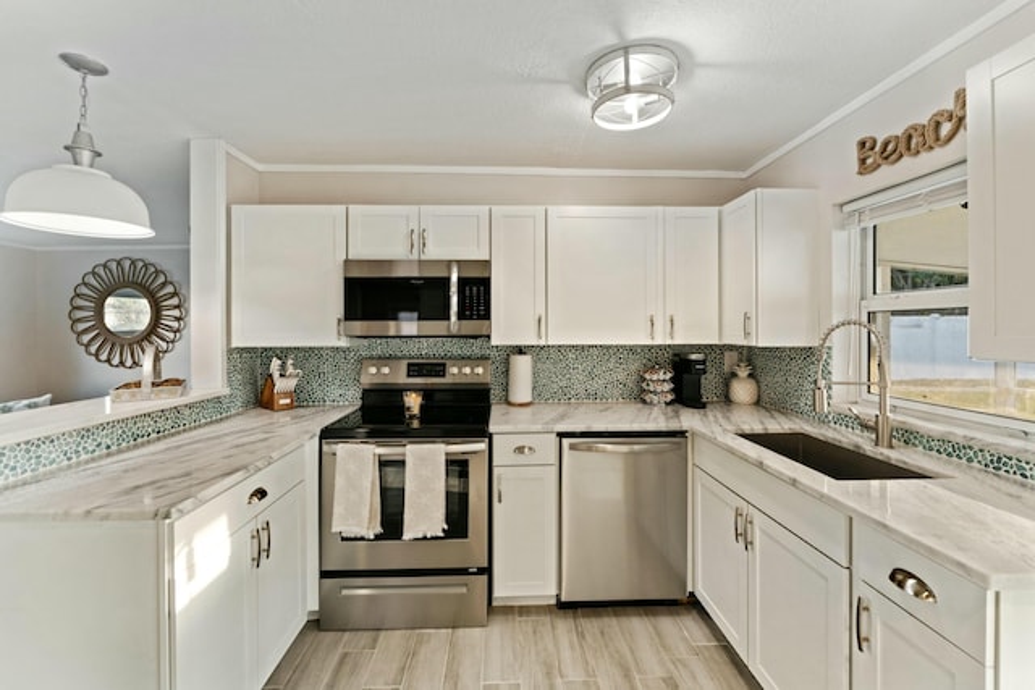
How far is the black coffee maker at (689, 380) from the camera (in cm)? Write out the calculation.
Edge pixels: (689, 352), (689, 408)
Real span ≈ 32.2 cm
Span in the image = 408 - 352 = 56 px
Focal length ≈ 490 px
Depth = focal length · real span / span in the image = 490 · 32.2 / 56 = 281.8 cm
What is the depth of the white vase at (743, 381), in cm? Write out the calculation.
Edge pixels: (743, 362), (743, 405)
Real span ≈ 25.6 cm
Span in the image = 405 - 362 = 43 px
Depth = focal length · real span / span in the image = 490 · 25.6 / 43 = 291.7 cm
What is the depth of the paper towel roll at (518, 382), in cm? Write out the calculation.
Edge pixels: (521, 352), (519, 406)
Real span ≈ 31.4 cm
Span in the image = √((521 - 519)² + (406 - 352)²) = 54 px
Depth = focal length · real span / span in the image = 490 · 31.4 / 54 = 284.9 cm
